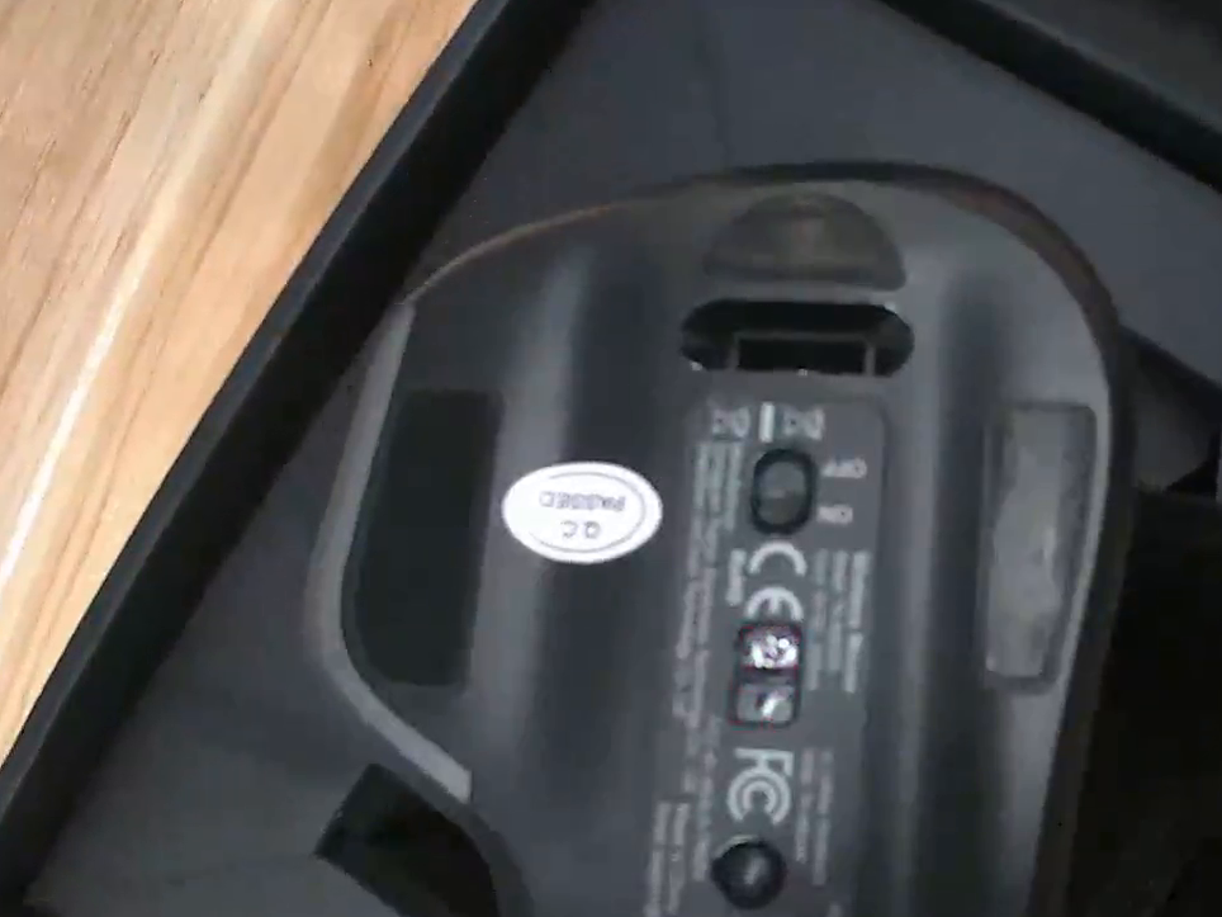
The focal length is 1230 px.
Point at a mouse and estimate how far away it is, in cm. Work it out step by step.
Position in the image: (715, 642)
Endpoints: (352, 712), (1095, 695)
Size in pixels = sqrt((1095 - 352)^2 + (712 - 695)^2) = 743 px
Physical size: about 6.8 cm
Distance = focal length * physical size / size in pixels = 1230 * 6.8 / 743 = 11.3 cm
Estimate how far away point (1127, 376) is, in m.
0.114
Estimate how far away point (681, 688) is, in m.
0.110
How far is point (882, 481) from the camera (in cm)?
11.2
